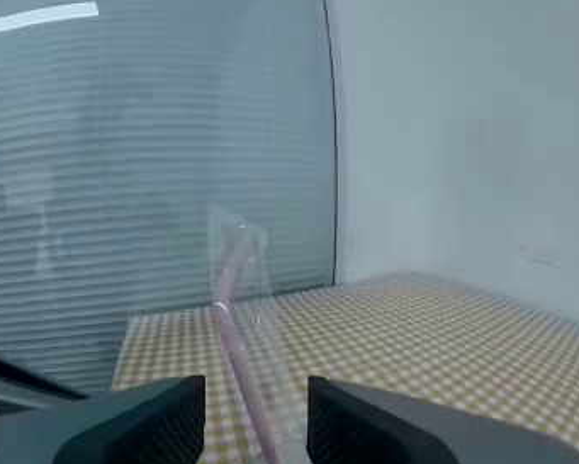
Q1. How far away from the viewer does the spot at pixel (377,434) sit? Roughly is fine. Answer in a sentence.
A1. In this image, the depth of the spot at pixel (377,434) is roughly 61 millimeters.

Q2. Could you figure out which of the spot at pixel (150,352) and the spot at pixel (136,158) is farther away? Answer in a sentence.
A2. When the spot at pixel (150,352) and the spot at pixel (136,158) are compared by camera distance, the farther is the spot at pixel (136,158).

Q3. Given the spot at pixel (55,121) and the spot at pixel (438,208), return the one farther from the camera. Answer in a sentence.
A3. Between the spot at pixel (438,208) and the spot at pixel (55,121), the one that lies farther from the camera is the spot at pixel (438,208).

